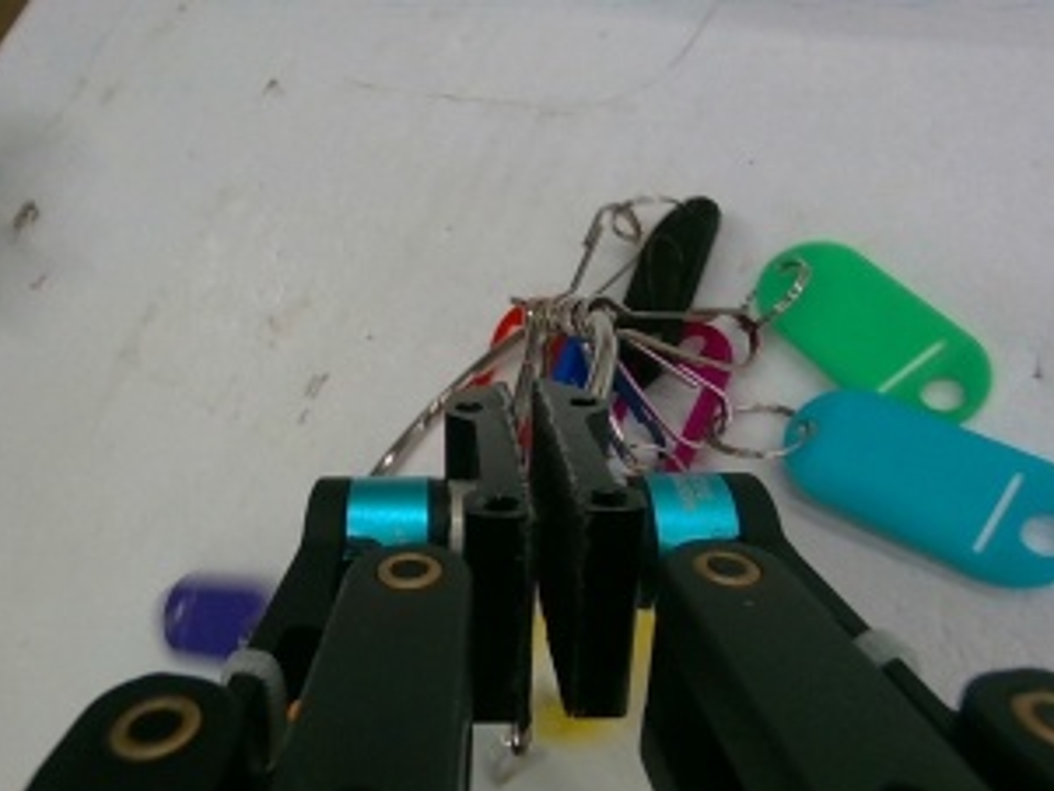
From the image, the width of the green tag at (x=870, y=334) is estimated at 0.02m.
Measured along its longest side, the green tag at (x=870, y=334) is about 0.05m.
